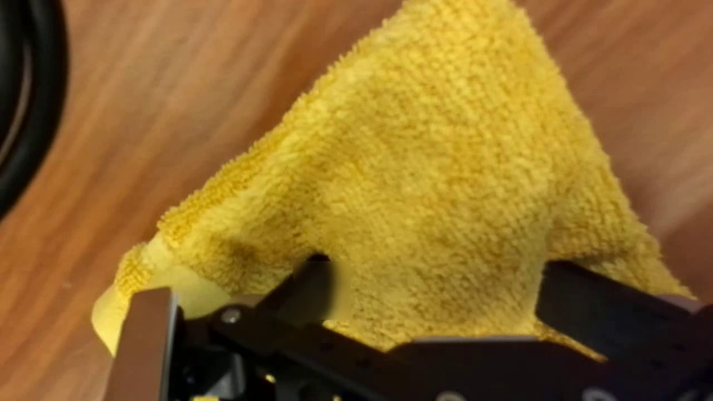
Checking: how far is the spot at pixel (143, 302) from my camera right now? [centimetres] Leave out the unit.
10.9
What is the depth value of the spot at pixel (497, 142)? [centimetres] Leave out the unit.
12.2
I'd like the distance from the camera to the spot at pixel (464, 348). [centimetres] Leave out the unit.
9.4
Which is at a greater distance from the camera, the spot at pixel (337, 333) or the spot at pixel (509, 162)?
spot at pixel (509, 162)
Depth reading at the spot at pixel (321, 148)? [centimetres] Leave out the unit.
12.8
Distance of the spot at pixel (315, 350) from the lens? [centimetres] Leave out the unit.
9.1
